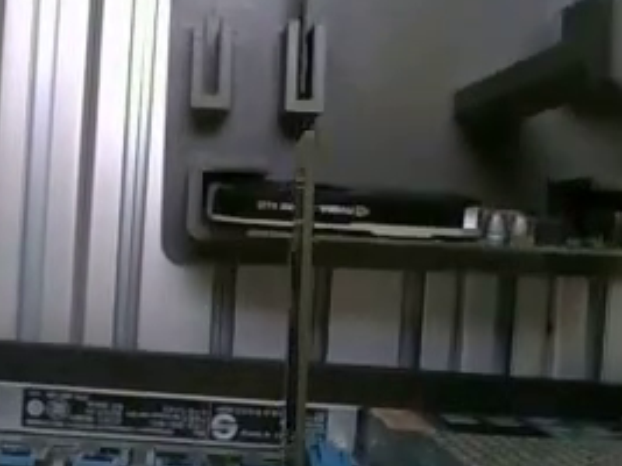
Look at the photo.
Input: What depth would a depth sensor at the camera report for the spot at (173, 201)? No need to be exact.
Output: 368mm.
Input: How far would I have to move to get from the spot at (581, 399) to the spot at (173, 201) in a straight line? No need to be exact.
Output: 184mm.
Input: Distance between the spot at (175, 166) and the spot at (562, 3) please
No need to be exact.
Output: 173mm.
